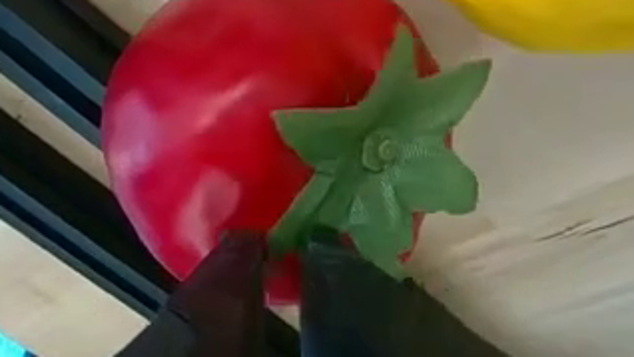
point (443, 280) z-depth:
214 mm
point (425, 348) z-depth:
68 mm
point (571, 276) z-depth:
204 mm
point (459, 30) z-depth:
151 mm
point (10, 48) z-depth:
147 mm
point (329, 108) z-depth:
104 mm
